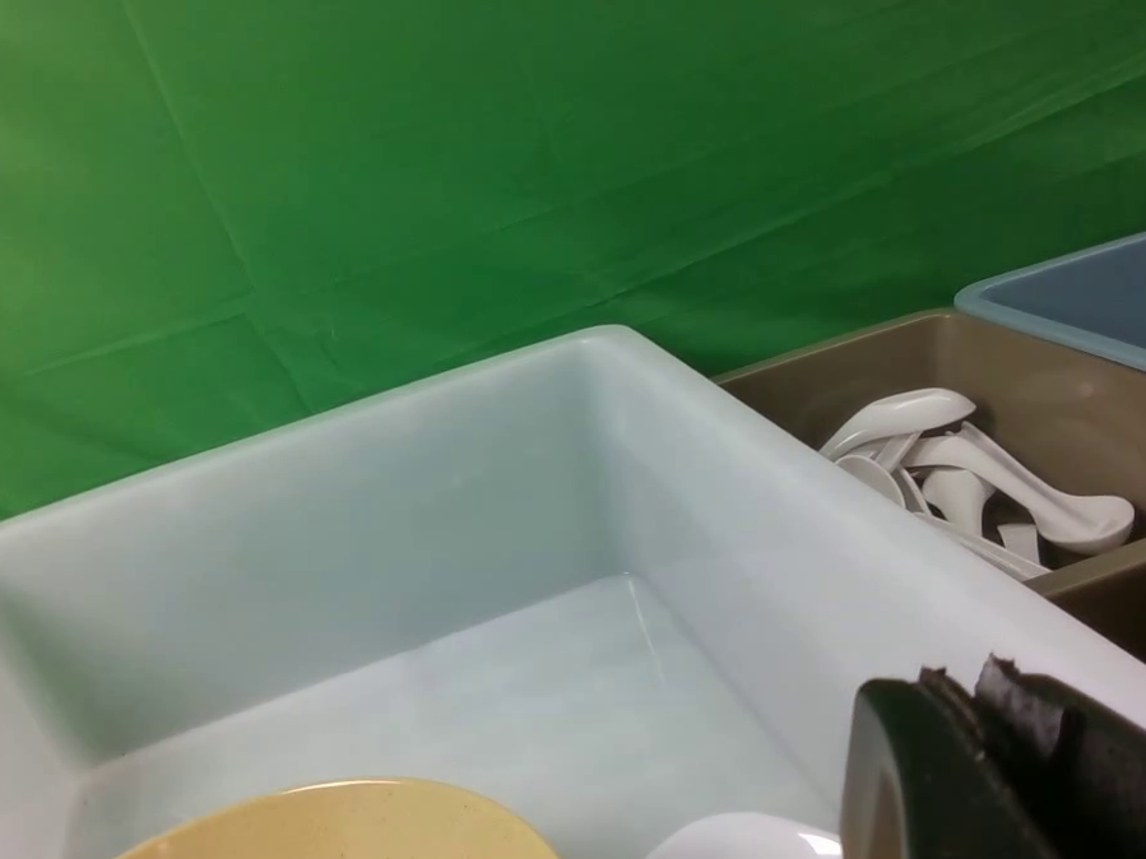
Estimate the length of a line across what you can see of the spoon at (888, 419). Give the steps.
Actual size: about 7.7 cm
Opposite edges: (832, 436), (965, 396)
Apparent size = sqrt((965 - 832)^2 + (436 - 396)^2) = 139 px
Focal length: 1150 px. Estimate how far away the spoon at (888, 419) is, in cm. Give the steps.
Depth = focal length * actual size / apparent size = 1150 * 7.7 / 139 = 63.7 cm
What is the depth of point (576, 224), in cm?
63.4
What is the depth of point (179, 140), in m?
0.573
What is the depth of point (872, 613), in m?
0.386
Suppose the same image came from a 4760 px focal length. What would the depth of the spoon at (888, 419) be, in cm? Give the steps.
Depth = focal length * actual size / apparent size = 4760 * 7.7 / 139 = 263.7 cm
